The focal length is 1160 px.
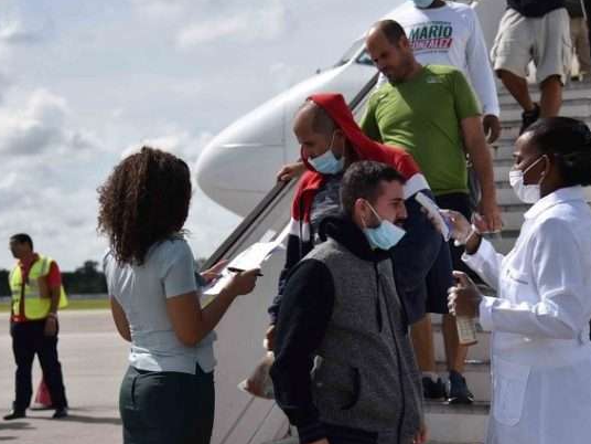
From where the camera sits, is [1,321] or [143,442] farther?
[1,321]

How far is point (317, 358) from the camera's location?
3318mm

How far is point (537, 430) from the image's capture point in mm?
3199

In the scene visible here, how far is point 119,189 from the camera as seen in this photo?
358cm

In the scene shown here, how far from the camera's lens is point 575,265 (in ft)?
10.4

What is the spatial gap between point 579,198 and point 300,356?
917mm

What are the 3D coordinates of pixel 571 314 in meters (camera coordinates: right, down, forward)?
(0.75, 0.25, 3.14)

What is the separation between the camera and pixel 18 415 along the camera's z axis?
1111cm

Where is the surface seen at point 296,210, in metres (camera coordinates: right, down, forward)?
(0.00, -0.04, 4.13)

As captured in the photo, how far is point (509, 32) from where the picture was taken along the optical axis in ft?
22.8

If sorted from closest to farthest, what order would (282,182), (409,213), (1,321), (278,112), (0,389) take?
1. (409,213)
2. (282,182)
3. (278,112)
4. (0,389)
5. (1,321)

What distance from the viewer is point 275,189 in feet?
18.8

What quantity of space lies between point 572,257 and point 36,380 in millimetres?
13898

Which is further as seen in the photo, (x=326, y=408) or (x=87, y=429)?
(x=87, y=429)

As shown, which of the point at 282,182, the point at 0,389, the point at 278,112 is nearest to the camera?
the point at 282,182

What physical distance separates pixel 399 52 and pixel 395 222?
1427 millimetres

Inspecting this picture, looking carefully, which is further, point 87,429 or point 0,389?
point 0,389

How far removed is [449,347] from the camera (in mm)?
4867

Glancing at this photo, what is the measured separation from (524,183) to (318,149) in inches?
31.6

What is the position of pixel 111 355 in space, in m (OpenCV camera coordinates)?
(-3.13, 2.27, 19.99)

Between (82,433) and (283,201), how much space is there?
4759 mm

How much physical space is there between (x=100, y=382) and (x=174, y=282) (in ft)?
38.6

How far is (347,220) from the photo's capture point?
11.0 feet
